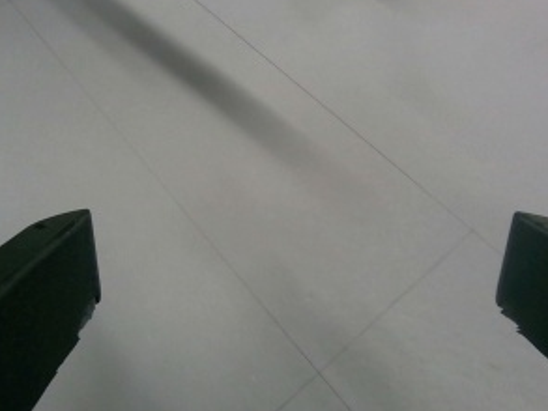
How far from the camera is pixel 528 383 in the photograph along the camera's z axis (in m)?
0.156

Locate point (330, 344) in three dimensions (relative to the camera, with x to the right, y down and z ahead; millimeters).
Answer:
(22, 56, 165)

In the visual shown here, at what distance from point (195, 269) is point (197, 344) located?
0.105ft

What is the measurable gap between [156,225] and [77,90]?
10.3 cm

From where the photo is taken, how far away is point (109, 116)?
0.220 m

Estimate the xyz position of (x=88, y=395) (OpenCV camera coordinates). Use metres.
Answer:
(-0.074, 0.076, 0.159)

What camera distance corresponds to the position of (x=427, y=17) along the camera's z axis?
24.5 centimetres

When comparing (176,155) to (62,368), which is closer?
(62,368)

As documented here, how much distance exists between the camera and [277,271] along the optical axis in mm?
179

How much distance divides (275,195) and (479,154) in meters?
0.102

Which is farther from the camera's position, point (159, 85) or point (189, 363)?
point (159, 85)

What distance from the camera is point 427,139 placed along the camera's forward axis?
20.6cm

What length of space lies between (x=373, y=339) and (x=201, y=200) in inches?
3.88

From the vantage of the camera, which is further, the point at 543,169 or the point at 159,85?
the point at 159,85

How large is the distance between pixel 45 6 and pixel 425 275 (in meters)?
0.285

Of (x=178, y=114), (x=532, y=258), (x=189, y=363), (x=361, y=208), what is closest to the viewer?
(x=532, y=258)

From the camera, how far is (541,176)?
19.5 centimetres

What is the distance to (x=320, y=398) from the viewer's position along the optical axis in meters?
0.156

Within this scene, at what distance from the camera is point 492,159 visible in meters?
0.200

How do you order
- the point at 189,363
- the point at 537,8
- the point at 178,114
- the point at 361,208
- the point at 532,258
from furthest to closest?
the point at 537,8
the point at 178,114
the point at 361,208
the point at 189,363
the point at 532,258

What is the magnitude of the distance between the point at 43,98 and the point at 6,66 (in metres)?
0.041

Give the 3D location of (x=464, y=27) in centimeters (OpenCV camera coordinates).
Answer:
(11.1, -10.4, 24.0)

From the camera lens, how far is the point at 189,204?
0.639ft
